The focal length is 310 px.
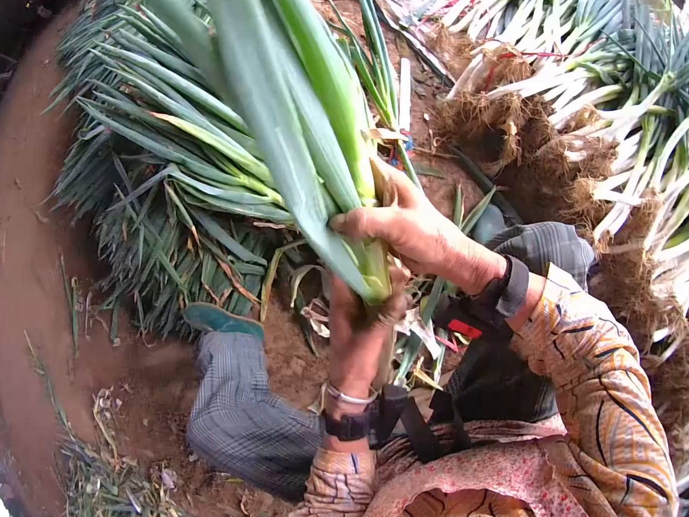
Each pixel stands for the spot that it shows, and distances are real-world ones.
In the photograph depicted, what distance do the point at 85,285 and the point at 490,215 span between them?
1.637m

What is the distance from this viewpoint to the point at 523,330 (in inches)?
9.87

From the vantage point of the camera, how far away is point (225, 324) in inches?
30.25

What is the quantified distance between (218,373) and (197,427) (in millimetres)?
135

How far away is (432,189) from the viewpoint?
78.3cm

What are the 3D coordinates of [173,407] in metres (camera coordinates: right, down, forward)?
(-0.597, 0.563, 0.923)

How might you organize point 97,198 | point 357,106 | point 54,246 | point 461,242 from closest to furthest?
point 461,242 → point 357,106 → point 97,198 → point 54,246

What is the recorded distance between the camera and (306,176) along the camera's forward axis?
0.203 m

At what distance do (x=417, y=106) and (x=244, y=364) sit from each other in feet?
2.616

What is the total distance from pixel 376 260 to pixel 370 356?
9.4cm

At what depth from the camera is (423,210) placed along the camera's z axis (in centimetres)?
23.4

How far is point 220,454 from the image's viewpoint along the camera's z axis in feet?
1.259

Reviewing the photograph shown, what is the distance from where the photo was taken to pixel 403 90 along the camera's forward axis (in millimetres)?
809

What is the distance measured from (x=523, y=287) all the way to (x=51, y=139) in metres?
2.459

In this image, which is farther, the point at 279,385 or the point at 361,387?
the point at 279,385

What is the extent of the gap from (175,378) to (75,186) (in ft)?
2.504

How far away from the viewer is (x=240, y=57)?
0.453 ft

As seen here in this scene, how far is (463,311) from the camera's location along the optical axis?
0.286m

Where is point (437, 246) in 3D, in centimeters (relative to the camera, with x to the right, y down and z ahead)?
(7.1, -0.8, 23.1)

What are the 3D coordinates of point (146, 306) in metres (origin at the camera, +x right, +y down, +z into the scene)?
(-0.712, 0.190, 0.971)

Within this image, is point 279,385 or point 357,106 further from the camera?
point 279,385

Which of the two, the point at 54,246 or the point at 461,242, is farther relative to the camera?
the point at 54,246

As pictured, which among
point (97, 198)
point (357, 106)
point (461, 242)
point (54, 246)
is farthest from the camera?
point (54, 246)
